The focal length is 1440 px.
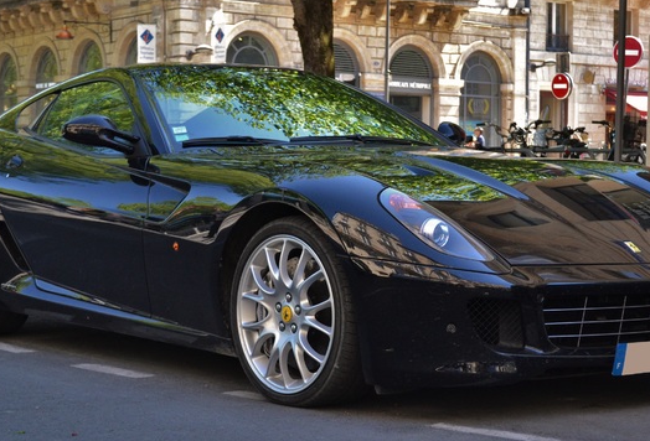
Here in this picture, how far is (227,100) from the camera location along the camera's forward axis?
6315 mm

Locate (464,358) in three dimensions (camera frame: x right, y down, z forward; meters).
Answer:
(0.46, 0.46, 4.78)

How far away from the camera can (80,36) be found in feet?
136

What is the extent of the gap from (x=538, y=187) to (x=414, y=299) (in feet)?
2.78

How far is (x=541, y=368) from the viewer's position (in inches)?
188

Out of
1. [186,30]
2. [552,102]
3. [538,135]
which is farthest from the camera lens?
[552,102]

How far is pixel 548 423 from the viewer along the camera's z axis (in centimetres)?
484

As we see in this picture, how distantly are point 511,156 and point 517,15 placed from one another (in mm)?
39274

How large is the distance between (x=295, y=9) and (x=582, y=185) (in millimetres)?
9531

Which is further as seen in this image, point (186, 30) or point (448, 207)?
point (186, 30)

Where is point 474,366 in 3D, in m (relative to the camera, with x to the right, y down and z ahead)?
(0.49, 0.48, 4.78)

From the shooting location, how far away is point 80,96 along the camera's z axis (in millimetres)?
6916

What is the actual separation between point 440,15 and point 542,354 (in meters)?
38.5

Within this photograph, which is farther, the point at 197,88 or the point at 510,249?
the point at 197,88

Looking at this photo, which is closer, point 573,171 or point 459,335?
point 459,335

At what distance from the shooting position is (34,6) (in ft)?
139

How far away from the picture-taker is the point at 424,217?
492 centimetres

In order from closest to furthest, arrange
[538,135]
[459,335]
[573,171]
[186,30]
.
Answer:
[459,335] → [573,171] → [538,135] → [186,30]

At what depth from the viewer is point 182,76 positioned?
6500 mm

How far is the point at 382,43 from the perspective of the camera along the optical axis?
4190 centimetres

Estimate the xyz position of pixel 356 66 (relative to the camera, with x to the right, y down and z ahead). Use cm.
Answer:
(91, -443, 4138)

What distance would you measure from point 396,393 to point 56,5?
37.6 m

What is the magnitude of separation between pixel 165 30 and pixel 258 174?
1285 inches
